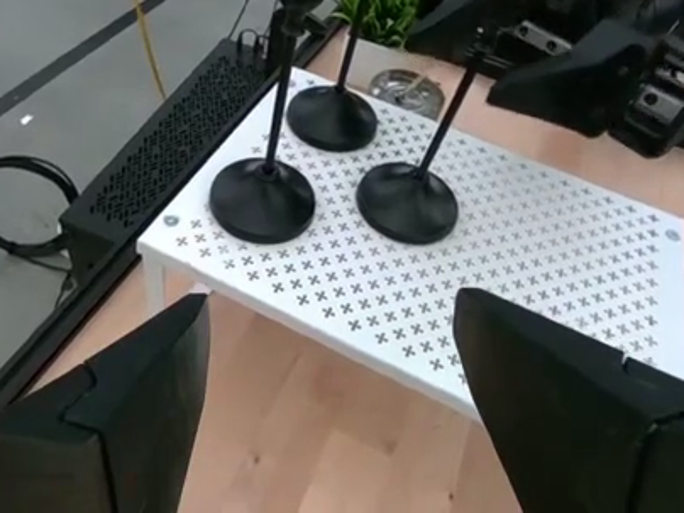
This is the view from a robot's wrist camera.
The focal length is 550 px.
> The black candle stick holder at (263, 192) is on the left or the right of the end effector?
I'd say left.
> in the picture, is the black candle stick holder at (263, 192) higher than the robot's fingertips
Yes.
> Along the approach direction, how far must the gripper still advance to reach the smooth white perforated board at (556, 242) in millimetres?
Around 241 mm forward.
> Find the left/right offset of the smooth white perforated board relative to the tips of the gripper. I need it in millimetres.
Looks like 175 mm to the right.
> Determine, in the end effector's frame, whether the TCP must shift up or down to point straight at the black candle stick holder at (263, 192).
To aim directly at the black candle stick holder at (263, 192), the end effector must shift, in its own frame, down.
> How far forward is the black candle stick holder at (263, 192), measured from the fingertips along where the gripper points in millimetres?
Roughly 225 mm.
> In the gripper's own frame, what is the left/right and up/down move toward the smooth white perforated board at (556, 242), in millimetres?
It's 175 mm to the right and 87 mm down.
